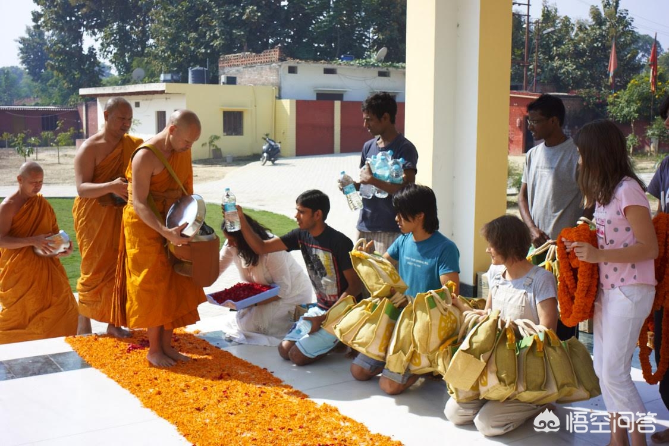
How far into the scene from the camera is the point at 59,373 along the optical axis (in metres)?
4.60

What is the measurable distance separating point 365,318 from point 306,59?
131 feet

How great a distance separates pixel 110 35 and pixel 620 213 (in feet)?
162

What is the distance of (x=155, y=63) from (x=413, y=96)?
1636 inches

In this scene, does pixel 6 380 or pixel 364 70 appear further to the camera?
pixel 364 70

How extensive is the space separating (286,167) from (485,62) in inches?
830

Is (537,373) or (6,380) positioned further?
(6,380)

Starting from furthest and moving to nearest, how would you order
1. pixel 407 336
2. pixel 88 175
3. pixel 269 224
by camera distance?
pixel 269 224
pixel 88 175
pixel 407 336

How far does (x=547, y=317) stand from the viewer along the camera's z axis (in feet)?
11.6

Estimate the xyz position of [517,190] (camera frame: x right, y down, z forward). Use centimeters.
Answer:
(465, -82, 1738)

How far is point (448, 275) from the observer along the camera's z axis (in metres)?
4.10

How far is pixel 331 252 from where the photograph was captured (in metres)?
4.75

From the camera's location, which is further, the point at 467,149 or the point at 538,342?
the point at 467,149

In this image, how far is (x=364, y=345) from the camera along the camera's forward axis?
13.1 feet

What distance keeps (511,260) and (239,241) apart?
2334mm

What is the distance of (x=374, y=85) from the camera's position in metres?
34.3

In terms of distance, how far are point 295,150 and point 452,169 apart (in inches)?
1013

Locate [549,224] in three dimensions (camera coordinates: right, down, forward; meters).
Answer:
(1.43, 0.01, 4.57)

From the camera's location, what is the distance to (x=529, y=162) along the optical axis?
4.72 m

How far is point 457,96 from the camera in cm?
586

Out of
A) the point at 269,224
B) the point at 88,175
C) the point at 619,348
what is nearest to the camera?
the point at 619,348

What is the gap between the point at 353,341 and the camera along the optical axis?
404cm

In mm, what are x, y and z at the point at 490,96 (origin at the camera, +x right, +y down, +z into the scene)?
(1315, -1068, 5758)
